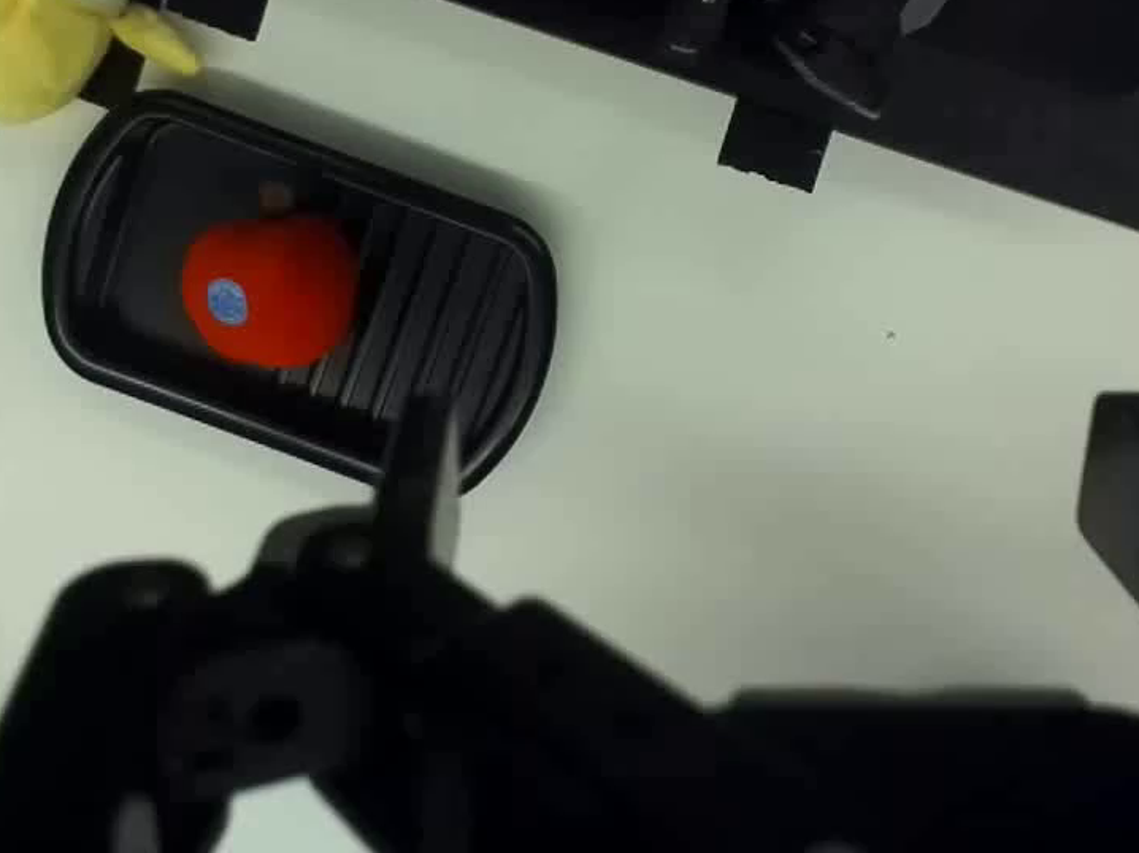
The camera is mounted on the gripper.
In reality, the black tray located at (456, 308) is 151 mm wide.
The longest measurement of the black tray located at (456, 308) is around 256 mm.
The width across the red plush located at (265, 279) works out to 79 mm.
